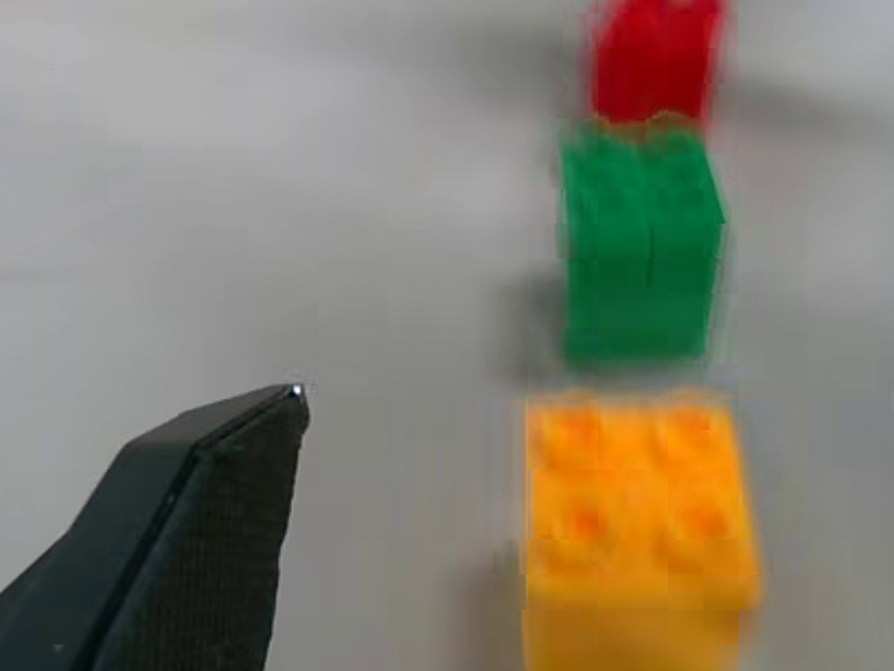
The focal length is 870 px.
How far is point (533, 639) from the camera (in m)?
0.117
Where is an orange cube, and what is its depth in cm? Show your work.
Pixel: (643, 562)
Endpoints: (522, 549), (757, 549)
Apparent size = 757 - 522 = 235 px
Real size ≈ 3.0 cm
Depth = focal length * real size / apparent size = 870 * 3.0 / 235 = 11.1 cm
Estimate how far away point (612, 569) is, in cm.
10.8
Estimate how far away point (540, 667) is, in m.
0.122
